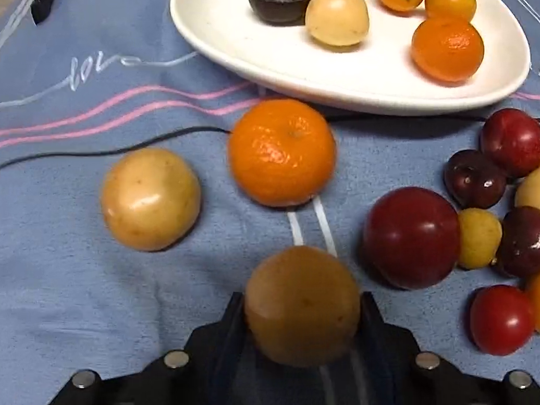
Would the NumPy slice img[:, img.shape[1] // 2:] include the tan fruit seen at (149,198)? no
After swapping the positions of the brownish-orange round fruit seen at (302,305) and the big red plum seen at (410,237) in an editor, which side of the big red plum seen at (410,237) is the brownish-orange round fruit seen at (302,305) on, right or left? right
Which side of the tan fruit seen at (149,198) needs a block so the big red plum seen at (410,237) can't slide sideways into it, right or left, from the camera's view? right
